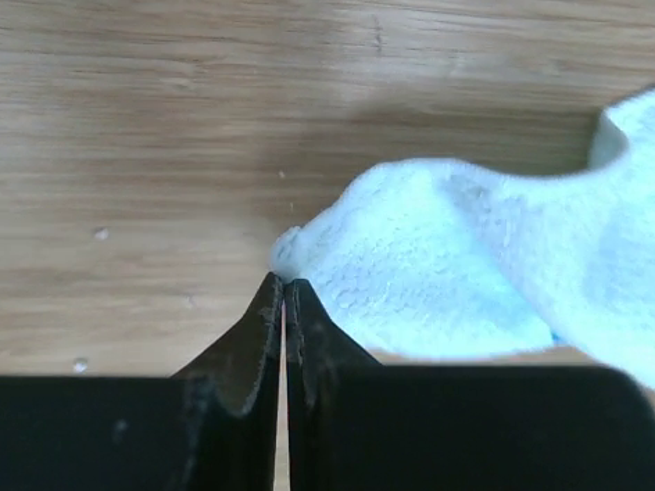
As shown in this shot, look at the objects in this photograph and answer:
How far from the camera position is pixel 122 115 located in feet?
0.46

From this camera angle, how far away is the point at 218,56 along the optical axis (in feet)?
0.45

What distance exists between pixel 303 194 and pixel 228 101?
37 millimetres

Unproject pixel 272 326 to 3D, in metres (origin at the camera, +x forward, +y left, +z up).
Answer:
(0.106, 0.011, -0.016)

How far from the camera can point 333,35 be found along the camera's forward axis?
141mm

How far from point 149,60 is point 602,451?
133mm

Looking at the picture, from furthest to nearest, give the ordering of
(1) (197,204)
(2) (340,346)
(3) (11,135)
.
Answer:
(1) (197,204) > (3) (11,135) > (2) (340,346)

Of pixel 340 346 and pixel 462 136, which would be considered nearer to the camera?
pixel 340 346

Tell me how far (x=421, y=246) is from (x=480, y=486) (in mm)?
141

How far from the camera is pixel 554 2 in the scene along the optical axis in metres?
0.15

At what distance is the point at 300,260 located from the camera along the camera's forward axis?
16.5 centimetres

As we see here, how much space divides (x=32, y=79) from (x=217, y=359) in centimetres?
9.3

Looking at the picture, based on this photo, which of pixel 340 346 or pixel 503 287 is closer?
pixel 340 346

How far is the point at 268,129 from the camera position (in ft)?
0.50

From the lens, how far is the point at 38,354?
177mm

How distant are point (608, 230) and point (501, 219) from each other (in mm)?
39

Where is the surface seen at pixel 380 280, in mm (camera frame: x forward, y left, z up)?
(171, -16, -11)

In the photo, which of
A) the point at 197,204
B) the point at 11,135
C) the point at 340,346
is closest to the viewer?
the point at 340,346

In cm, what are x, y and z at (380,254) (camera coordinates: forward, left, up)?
(16.9, -1.6, -0.3)

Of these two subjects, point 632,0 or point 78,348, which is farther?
point 78,348

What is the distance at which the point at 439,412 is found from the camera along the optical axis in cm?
3.4

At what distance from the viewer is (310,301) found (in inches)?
4.85
